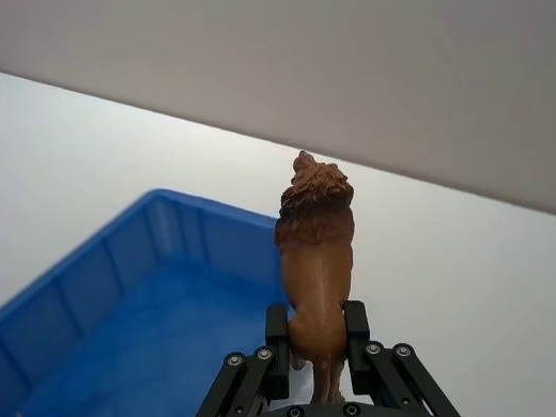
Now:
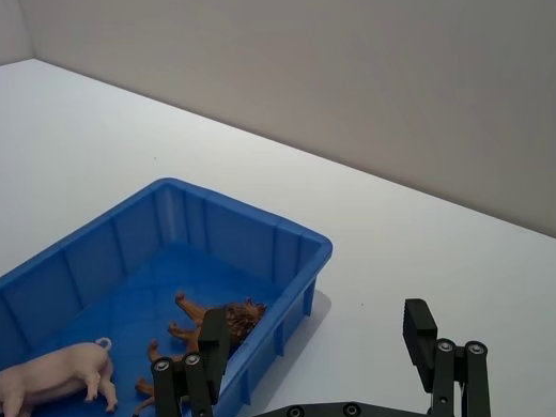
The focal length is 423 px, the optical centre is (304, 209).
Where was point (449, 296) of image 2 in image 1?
[458, 285]
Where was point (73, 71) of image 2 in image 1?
[41, 81]
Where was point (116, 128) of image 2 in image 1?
[94, 139]
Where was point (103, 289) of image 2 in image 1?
[101, 313]
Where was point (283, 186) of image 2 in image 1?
[276, 185]
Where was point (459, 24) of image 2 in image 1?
[444, 4]
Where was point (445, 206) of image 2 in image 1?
[442, 192]
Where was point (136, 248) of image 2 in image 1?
[131, 266]
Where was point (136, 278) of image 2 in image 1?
[134, 297]
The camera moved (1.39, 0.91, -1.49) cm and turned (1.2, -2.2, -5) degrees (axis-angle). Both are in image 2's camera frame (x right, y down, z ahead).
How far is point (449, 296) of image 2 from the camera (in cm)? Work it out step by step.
In image 1: (458, 285)
Lens distortion: small
Without the rotation = (458, 285) rotated by (-1.2, 2.2, 5) degrees = (470, 309)
Disparity in x = 470 − 449 = 21 px
Pixels from centre = 470 − 304 = 166 px
Depth = (focal length × move right − pixels from centre × move ahead) / disparity = (423 × 1.39 − 166 × (-1.49)) / 21 = (587.97 − (-247.34)) / 21 = 835.31 / 21 = 39.8 cm
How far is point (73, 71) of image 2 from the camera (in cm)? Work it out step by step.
In image 1: (41, 81)
Lens distortion: small
Without the rotation = (41, 81) rotated by (-1.2, 2.2, 5) degrees = (76, 72)
Disparity in x = 76 − 73 = 3 px, too small to triangulate
Depth by eye ≈ 78.4 cm
